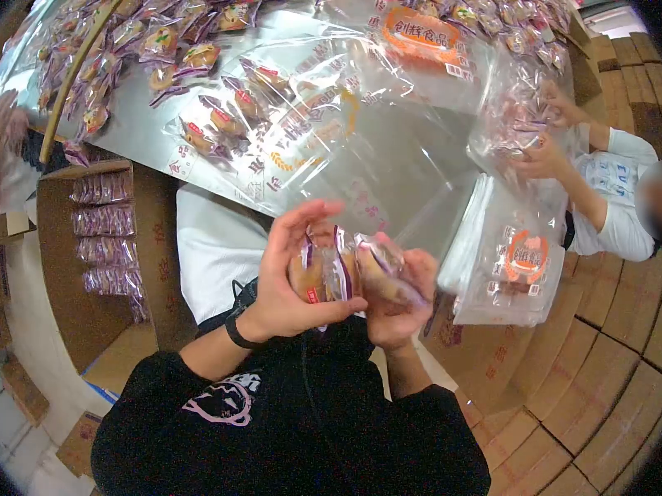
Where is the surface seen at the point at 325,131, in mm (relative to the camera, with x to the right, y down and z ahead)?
(-9, -189, 384)

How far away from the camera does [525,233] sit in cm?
46.1

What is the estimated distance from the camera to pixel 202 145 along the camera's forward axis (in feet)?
0.991

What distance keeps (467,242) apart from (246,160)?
427 millimetres

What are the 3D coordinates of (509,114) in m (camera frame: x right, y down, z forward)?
(0.431, -0.315, 0.434)

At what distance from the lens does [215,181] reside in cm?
36.7

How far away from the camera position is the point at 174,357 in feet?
0.990

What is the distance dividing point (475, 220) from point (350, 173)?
262 millimetres

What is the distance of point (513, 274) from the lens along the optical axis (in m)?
0.474

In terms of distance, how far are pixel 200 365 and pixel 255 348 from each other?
87mm

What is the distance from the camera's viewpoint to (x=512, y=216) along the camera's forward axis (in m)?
0.453

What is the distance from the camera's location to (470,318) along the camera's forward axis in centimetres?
47.2

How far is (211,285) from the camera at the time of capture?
44.5cm

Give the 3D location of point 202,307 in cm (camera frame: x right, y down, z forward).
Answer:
(-25.2, 11.7, 44.7)

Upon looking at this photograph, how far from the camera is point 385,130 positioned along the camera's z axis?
0.403 metres
